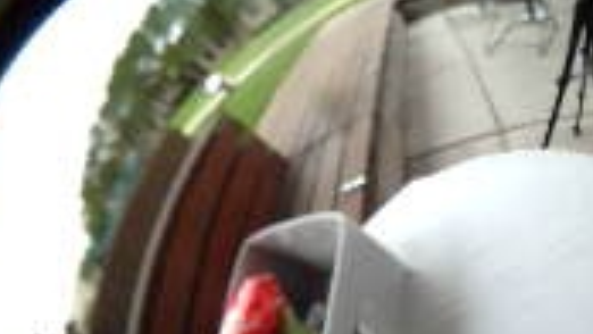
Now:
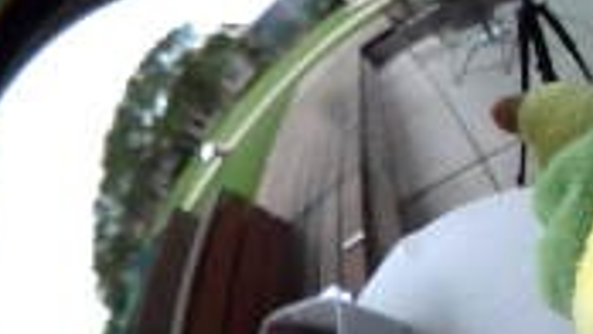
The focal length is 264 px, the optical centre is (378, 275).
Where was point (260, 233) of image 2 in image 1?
[254, 163]
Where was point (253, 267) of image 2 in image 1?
[242, 200]
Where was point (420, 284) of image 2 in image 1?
[430, 228]
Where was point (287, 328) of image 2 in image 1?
[271, 255]
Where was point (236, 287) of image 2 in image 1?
[221, 218]
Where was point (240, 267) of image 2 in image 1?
[227, 198]
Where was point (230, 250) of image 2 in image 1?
[219, 178]
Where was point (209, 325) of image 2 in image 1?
[186, 254]
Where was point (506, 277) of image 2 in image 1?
[528, 233]
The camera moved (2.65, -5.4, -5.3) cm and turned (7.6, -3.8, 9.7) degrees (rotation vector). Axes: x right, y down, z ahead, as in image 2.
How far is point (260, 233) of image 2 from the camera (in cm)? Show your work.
Same point in image 1: (254, 163)
Lens distortion: too large to triangulate
Depth ~ 138.4 cm
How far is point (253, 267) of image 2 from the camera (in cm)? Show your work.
Same point in image 1: (242, 200)
Lens distortion: too large to triangulate
Depth ~ 129.1 cm
